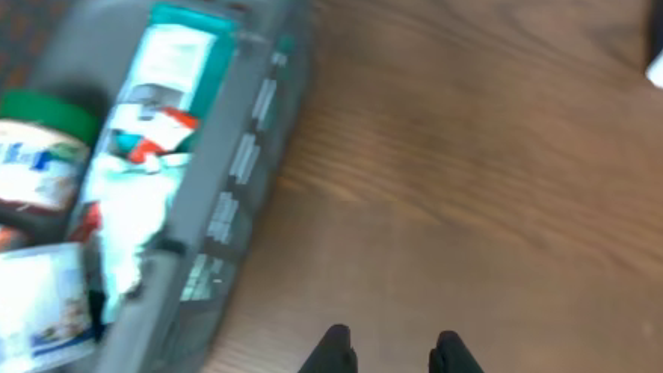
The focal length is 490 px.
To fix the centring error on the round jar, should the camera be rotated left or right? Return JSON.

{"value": "left"}

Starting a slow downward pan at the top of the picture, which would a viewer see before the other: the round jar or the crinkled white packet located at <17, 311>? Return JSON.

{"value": "the round jar"}

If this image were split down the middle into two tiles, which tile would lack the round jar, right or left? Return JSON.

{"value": "right"}

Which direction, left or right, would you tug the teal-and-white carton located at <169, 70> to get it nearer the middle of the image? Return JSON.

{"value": "right"}

